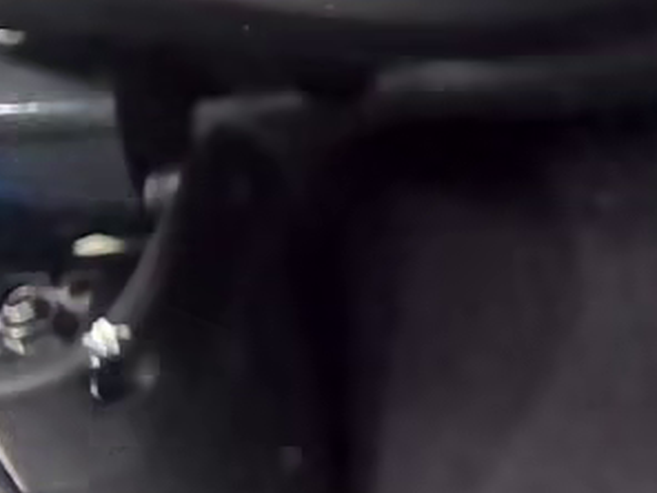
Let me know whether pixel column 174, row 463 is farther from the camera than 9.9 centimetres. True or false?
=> false
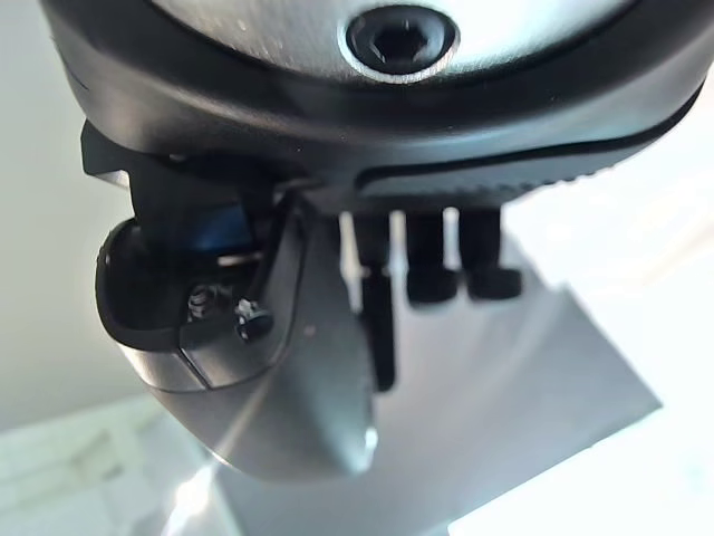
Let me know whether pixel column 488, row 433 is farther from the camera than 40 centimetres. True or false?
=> true
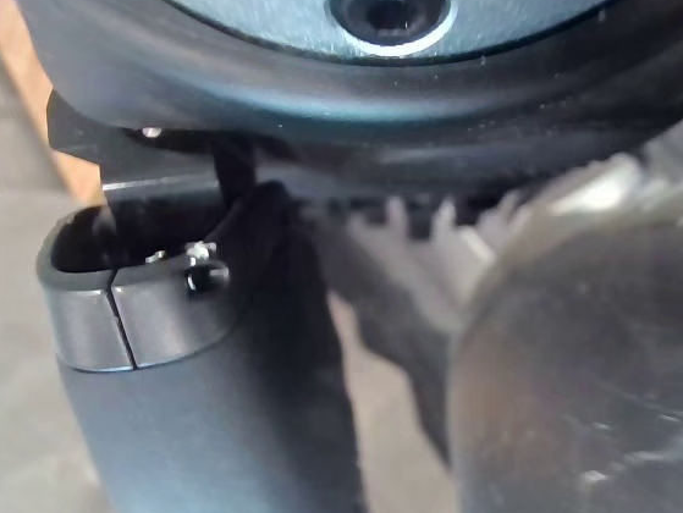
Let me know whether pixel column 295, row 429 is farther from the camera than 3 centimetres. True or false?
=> true
